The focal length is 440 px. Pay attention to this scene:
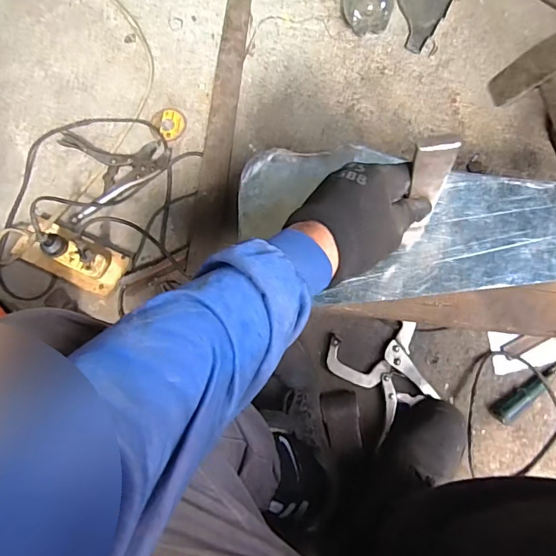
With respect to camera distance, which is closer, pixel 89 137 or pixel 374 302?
pixel 374 302

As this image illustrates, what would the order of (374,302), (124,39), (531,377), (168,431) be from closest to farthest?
(168,431) < (374,302) < (531,377) < (124,39)

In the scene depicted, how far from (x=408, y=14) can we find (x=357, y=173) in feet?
2.262

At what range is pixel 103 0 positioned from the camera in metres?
0.940

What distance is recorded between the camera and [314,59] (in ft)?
2.850

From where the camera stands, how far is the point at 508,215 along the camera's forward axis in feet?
1.585

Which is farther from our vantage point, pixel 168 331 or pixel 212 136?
pixel 212 136

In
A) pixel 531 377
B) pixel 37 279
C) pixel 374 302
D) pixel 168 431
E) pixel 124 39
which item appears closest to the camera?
pixel 168 431

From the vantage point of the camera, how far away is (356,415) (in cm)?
70.8

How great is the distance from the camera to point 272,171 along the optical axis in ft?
1.722

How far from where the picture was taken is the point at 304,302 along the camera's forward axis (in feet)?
1.113

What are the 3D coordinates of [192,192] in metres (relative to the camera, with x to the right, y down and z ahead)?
(-0.161, -0.166, 0.854)

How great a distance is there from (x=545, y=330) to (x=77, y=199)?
0.800 metres

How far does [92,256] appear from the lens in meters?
0.779

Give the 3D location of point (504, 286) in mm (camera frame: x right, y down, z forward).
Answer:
(251, 9, 470)

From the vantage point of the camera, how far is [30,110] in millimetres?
919

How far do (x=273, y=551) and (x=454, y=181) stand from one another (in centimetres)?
41.9

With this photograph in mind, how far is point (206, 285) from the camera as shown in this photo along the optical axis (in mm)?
322

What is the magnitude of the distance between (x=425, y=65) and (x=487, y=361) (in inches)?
22.77

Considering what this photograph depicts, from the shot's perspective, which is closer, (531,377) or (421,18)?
(531,377)

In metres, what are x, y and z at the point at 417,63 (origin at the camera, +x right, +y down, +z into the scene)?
(0.280, -0.430, 0.840)

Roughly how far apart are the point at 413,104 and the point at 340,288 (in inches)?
20.99

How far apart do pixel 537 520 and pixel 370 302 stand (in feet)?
0.820
